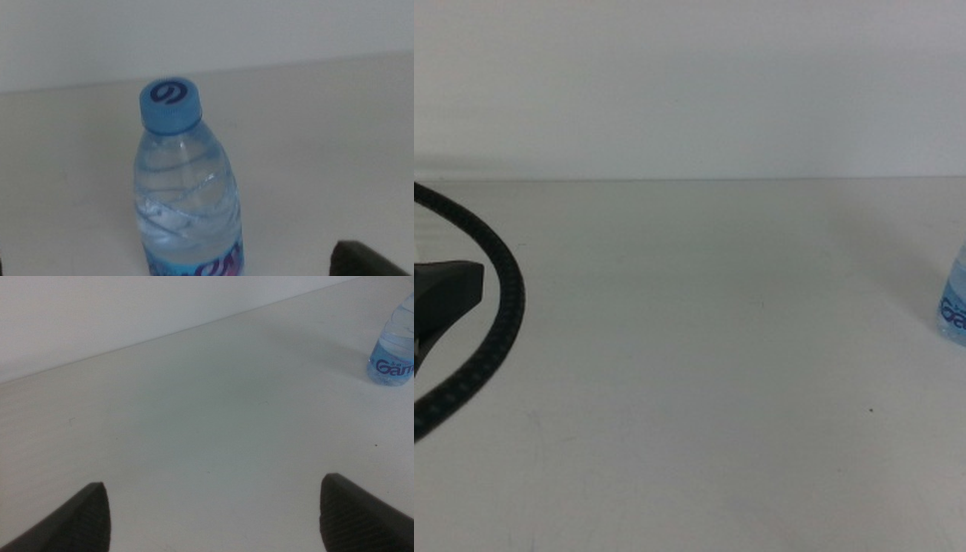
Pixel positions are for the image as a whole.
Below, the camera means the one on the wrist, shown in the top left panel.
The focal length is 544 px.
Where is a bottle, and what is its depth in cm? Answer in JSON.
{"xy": [190, 205], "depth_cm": 29.2}
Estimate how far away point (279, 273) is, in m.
0.380
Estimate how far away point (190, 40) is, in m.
0.545
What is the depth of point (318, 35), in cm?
53.1
